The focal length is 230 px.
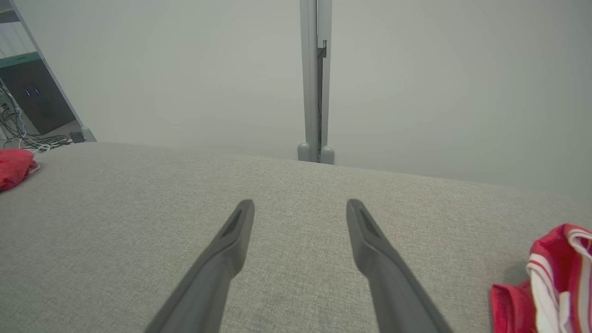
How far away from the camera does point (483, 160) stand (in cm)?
53.4

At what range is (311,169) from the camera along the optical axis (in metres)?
0.350

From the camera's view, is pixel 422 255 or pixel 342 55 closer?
pixel 422 255

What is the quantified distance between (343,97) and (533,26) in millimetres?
363

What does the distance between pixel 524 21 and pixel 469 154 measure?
0.272 meters

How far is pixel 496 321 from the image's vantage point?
6.11 inches

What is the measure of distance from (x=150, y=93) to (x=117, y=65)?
5.15 inches

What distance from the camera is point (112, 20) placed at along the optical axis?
63.1 cm

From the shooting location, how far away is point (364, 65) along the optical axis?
0.508m

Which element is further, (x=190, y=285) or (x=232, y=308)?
(x=232, y=308)

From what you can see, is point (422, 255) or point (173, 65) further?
point (173, 65)

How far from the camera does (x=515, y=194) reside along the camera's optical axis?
0.943 ft

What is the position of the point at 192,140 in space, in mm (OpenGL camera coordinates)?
(-369, 162, -815)

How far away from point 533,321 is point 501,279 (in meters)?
0.052

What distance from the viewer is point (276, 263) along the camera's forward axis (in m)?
0.201

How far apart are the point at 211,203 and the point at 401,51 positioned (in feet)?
1.578

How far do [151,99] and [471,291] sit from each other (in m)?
0.930

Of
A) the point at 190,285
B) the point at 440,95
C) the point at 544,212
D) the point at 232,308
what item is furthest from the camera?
the point at 440,95

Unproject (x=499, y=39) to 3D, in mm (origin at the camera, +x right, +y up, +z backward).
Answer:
(376, 271, -400)

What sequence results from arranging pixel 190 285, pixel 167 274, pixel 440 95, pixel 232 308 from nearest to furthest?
pixel 190 285, pixel 232 308, pixel 167 274, pixel 440 95

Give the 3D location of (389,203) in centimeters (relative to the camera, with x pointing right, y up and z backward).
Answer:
(11.1, -2.1, -27.0)

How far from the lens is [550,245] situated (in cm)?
15.9

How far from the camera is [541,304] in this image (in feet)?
0.441
